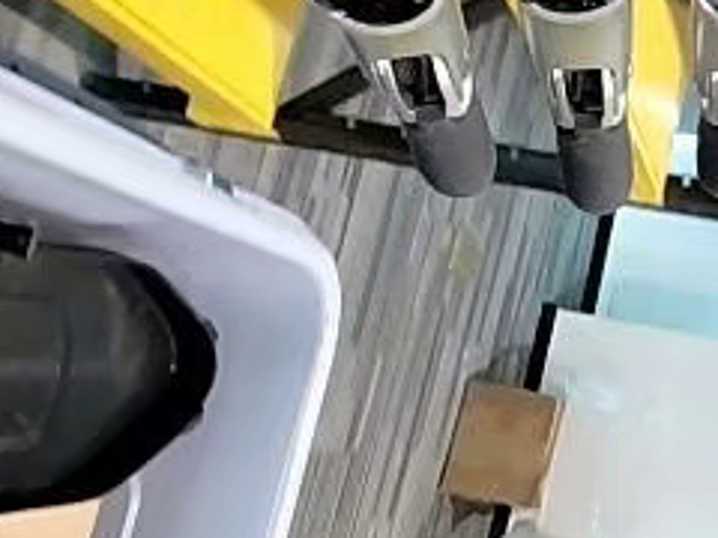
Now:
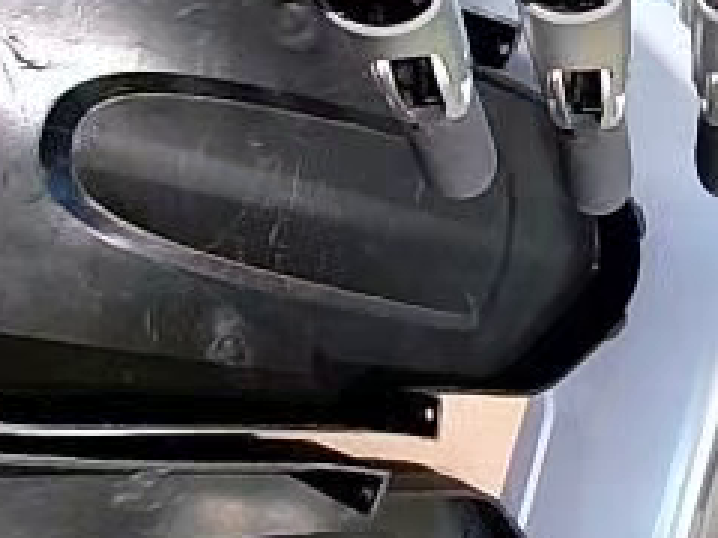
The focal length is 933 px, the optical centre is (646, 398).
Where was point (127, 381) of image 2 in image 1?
out of view
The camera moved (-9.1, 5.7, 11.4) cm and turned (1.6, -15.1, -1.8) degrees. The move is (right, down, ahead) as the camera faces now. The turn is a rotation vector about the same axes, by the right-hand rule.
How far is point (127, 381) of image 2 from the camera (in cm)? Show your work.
In image 1: out of view, so can't triangulate
Depth ≈ 26.5 cm
